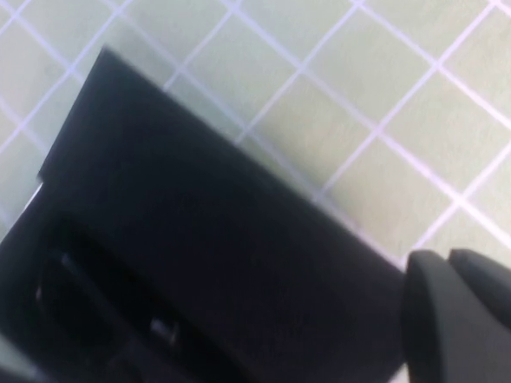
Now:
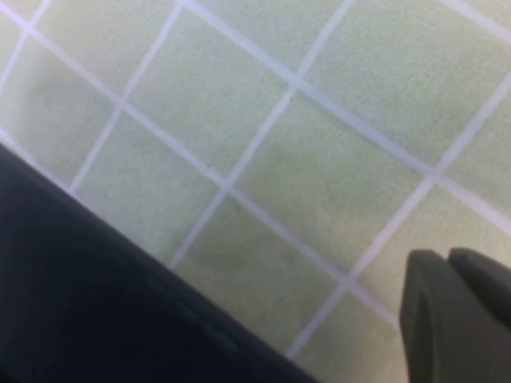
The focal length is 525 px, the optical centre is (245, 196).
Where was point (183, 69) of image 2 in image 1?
[226, 53]
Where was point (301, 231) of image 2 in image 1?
[294, 162]
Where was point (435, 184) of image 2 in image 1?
[379, 138]
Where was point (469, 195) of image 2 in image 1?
[397, 147]
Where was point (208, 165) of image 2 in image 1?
[236, 117]
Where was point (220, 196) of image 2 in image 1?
[242, 137]
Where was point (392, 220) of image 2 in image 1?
[352, 158]
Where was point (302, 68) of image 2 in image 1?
[305, 62]
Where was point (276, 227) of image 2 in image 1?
[278, 159]
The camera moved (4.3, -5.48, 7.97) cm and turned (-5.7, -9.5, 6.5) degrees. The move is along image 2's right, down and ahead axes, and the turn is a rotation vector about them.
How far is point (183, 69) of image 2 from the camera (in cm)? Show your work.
Match in image 1: (226, 53)
Lens distortion: small
Corrected for the turn = (226, 53) rotated by (5.7, 9.5, -6.5) degrees = (294, -8)
Disparity in x = 294 - 183 = 111 px
Pixels from centre = 294 - 245 = 49 px
Depth = (focal length * move right - pixels from centre * move ahead) / disparity = (525 * 4.3 - 49 * 7.97) / 111 = (2257.5 - 390.53) / 111 = 1866.97 / 111 = 16.8 cm
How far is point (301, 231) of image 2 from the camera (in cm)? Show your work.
Match in image 1: (294, 162)
Lens distortion: small
Corrected for the turn = (294, 162) rotated by (5.7, 9.5, -6.5) degrees = (378, 97)
Disparity in y = 97 - 231 = -134 px
Pixels from centre = 97 - 196 = -99 px
Depth = (focal length * move down - pixels from centre * move ahead) / disparity = (525 * (-5.48) - (-99) * 7.97) / (-134) = (-2877 - (-789.03)) / (-134) = -2087.97 / (-134) = 15.6 cm
